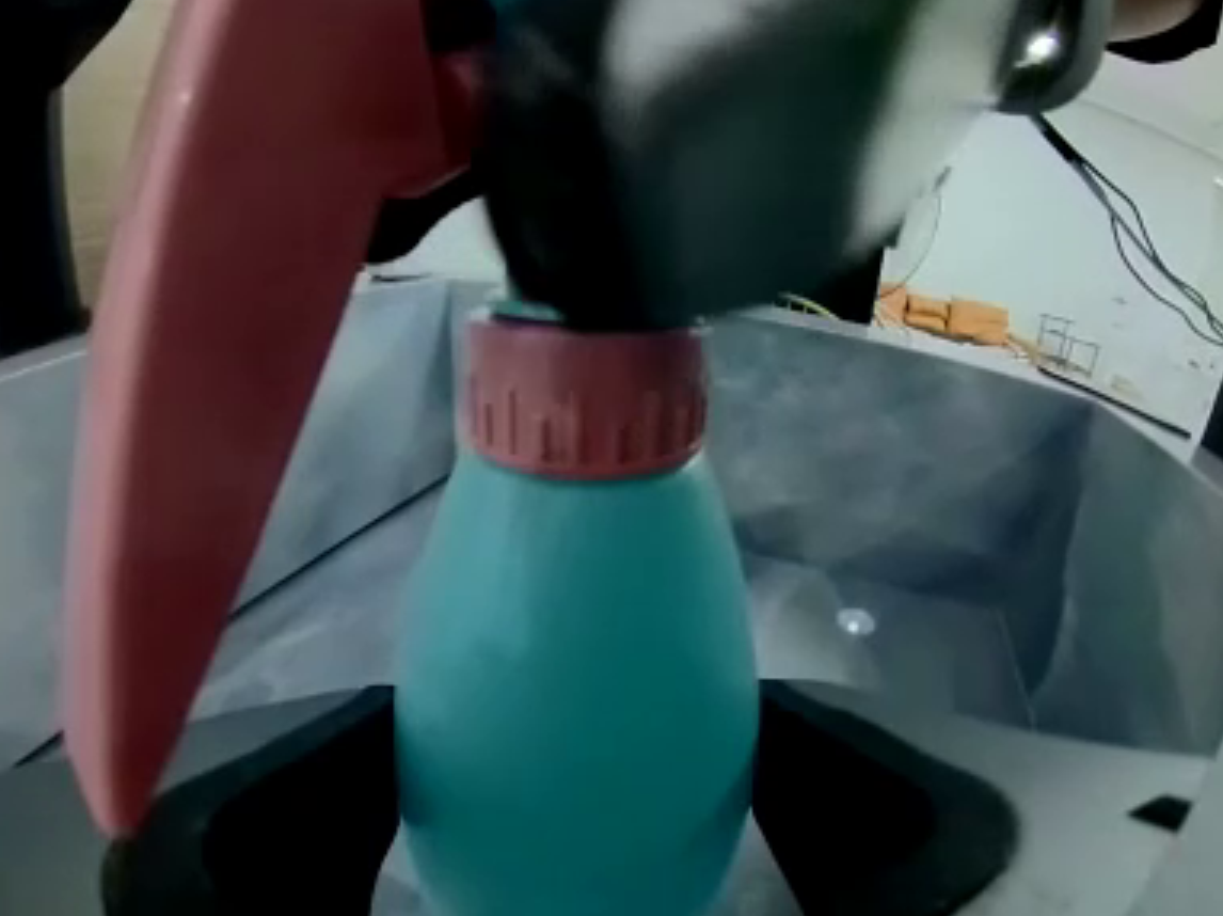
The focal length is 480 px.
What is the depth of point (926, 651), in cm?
19.1
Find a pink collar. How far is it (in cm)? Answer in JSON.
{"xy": [584, 395], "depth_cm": 5.2}
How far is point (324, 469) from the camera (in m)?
0.235
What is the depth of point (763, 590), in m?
0.235
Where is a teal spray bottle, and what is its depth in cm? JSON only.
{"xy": [574, 725], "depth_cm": 5.5}
